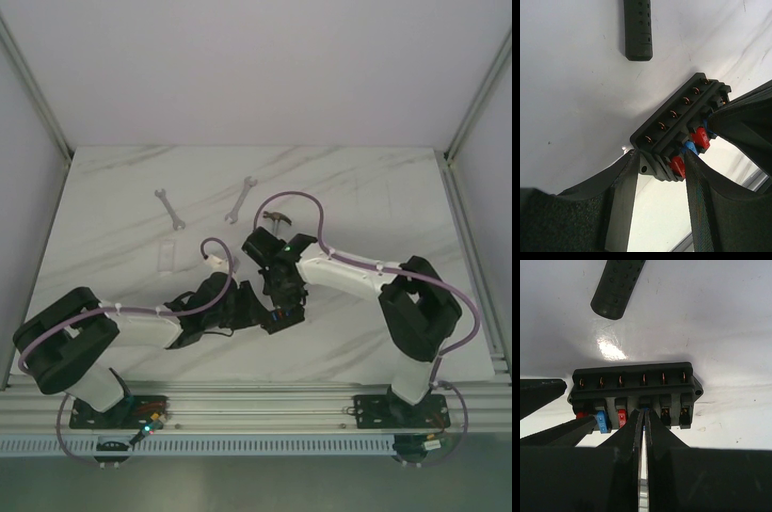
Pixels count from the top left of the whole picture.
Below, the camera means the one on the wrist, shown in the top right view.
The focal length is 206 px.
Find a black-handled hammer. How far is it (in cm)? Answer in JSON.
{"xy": [638, 29], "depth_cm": 12.9}
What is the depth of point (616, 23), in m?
0.132
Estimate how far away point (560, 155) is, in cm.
12.4
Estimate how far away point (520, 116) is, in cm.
10.7
